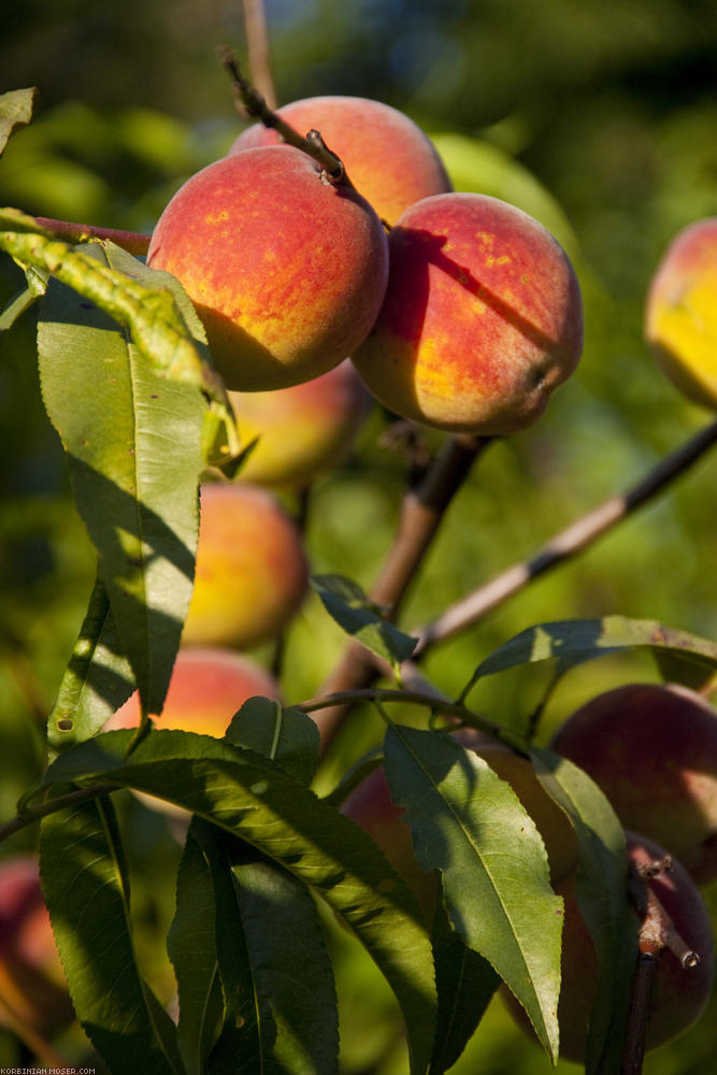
<question>Do you know how wide the peach at pixel (274, 264) is?
[A] 6 centimeters
[B] 3 centimeters</question>
<answer>A</answer>
<question>What does the green leaf at pixel (128, 470) measure across?
[A] 5 centimeters
[B] 3 centimeters</question>
<answer>B</answer>
<question>How long is the green leaf at pixel (128, 470), measured along its longest visible side?
[A] 11 centimeters
[B] 5 centimeters</question>
<answer>A</answer>
<question>What's the actual width across the sunlit leaf at pixel (484, 864)?</question>
<answer>3 centimeters.</answer>
<question>The peach at pixel (274, 264) — depth?
[A] 18 centimeters
[B] 46 centimeters
[C] 28 centimeters</question>
<answer>B</answer>
